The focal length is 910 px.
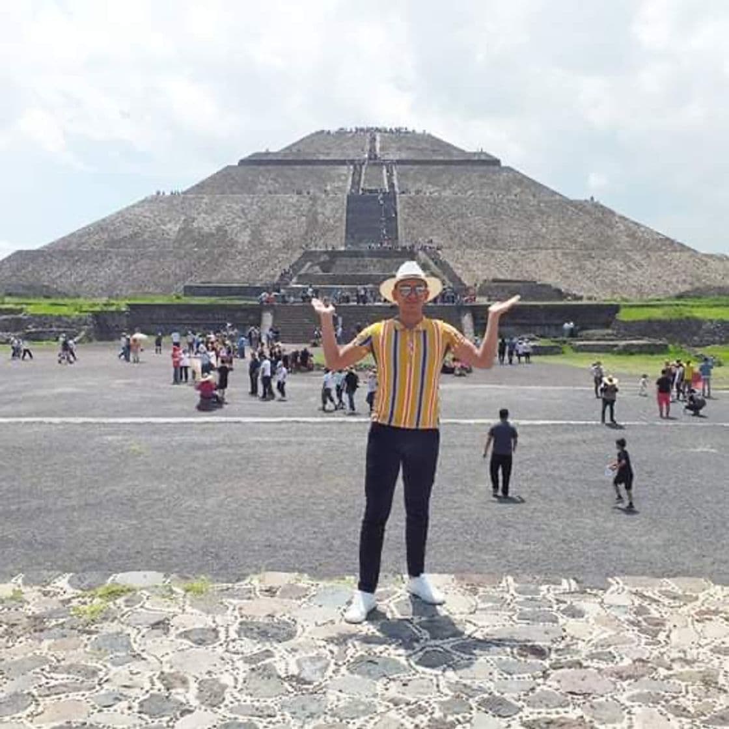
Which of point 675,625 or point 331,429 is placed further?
point 331,429

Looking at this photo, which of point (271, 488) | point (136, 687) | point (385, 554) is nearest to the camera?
point (136, 687)

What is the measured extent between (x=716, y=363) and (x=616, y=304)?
9.86 meters

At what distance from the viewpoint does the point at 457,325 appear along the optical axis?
35.2m

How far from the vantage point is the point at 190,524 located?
25.8ft

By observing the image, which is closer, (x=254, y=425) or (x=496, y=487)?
(x=496, y=487)

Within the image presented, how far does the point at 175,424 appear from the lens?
14.3 m

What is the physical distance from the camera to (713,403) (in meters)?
19.2

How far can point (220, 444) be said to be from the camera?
12.4 m

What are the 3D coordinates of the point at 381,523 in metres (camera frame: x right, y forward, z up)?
(0.09, 4.86, -0.85)

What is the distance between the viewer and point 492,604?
5141 millimetres

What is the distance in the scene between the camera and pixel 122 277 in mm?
52531

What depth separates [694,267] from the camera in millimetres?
54844

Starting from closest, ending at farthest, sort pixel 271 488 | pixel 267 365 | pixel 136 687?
pixel 136 687 → pixel 271 488 → pixel 267 365

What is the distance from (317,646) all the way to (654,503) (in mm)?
5782

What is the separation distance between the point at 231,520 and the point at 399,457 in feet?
12.0

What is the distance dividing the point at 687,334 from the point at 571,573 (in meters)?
32.0

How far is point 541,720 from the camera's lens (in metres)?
3.79

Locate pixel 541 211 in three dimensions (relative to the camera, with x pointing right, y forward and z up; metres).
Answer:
(12.35, 63.66, 10.68)

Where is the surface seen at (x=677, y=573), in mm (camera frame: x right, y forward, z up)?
(2312, 6742, -1539)

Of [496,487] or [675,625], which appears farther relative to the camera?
[496,487]

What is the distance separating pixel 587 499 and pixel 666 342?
2653cm

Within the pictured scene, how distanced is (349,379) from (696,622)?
11.9 m
